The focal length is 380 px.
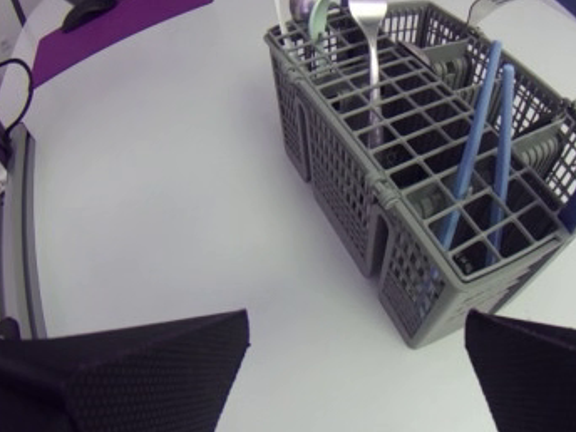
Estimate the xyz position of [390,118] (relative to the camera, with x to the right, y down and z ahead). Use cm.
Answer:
(5.4, -5.3, 19.3)

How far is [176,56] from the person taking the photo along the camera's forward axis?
1.547ft

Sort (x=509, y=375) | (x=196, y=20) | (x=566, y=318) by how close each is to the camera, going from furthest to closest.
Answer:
(x=196, y=20), (x=566, y=318), (x=509, y=375)

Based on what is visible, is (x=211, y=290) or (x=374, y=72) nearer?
(x=374, y=72)

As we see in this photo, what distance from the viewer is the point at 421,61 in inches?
7.96

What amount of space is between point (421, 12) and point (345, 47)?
10.8cm

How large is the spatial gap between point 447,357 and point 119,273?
260 millimetres

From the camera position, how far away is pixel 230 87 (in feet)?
1.351

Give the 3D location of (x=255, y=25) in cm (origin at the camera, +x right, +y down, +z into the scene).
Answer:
(-5.6, -26.8, 49.3)

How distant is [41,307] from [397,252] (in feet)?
0.995

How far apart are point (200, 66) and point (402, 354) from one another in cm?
40.0

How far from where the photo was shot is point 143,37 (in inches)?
20.64

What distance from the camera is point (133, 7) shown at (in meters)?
0.612

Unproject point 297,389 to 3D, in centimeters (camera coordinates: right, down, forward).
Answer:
(0.3, 11.2, 22.9)

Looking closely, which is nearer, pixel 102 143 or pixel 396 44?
pixel 396 44

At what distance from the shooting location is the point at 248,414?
0.733 ft

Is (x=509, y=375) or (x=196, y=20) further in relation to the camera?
(x=196, y=20)

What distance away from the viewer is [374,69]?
0.203 m

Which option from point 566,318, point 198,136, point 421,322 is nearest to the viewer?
point 421,322

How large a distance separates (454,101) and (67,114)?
47.0 centimetres

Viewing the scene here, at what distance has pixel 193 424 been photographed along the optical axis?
70 mm

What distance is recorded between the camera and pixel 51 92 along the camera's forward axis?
484 millimetres

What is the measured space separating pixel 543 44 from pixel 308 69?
450 mm
